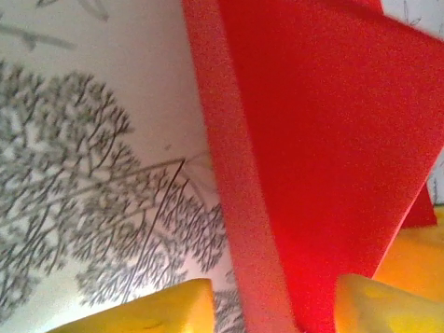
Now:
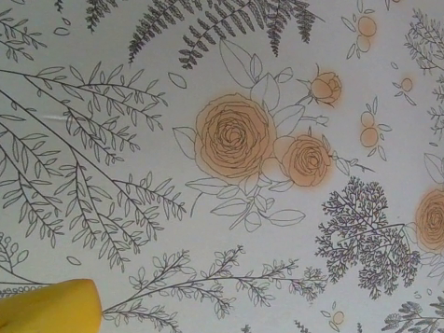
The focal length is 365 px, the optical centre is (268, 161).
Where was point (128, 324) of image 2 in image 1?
out of view
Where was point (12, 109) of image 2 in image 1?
out of view
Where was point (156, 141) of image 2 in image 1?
out of view
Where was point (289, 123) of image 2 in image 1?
out of view
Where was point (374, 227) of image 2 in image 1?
[101, 178]
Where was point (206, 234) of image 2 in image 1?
out of view
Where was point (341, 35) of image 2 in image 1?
out of view
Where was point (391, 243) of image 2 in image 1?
[156, 203]
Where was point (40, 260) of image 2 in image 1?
out of view
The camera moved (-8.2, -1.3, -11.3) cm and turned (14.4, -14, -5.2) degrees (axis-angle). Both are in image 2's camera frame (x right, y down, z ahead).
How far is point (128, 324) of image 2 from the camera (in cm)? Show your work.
Same point in image 1: out of view, so can't triangulate
Depth by eye ≈ 15.3 cm
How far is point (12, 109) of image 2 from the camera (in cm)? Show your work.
Same point in image 1: out of view, so can't triangulate
Depth by eye ≈ 13.1 cm
